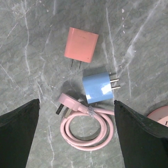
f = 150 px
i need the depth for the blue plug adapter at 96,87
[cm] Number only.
23.3
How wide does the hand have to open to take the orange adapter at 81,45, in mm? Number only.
41
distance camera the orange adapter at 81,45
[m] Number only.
0.212
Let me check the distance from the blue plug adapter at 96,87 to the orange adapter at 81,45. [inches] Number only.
2.7
